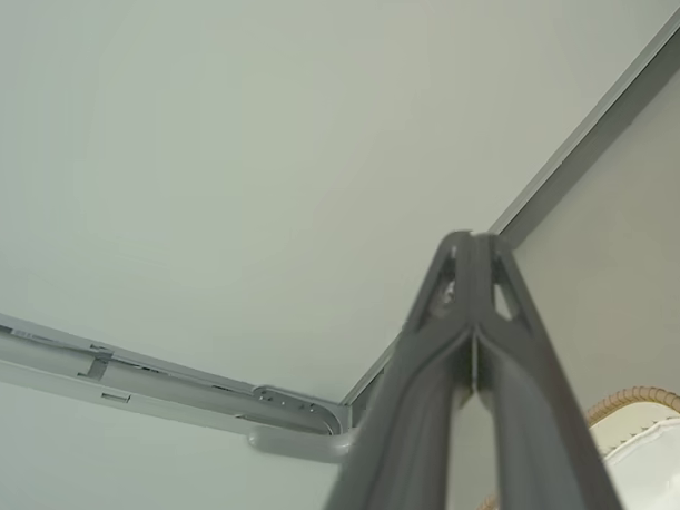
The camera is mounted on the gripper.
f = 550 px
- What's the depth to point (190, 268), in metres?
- About 0.863m.
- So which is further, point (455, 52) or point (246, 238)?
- Point (246, 238).
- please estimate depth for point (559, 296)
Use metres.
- About 0.730m.
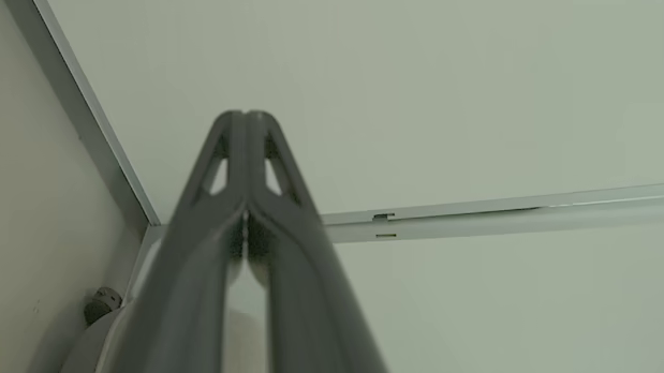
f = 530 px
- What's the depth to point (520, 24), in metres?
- About 0.678m.
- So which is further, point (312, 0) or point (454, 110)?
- Point (454, 110).
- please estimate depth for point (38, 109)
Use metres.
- About 0.723m.
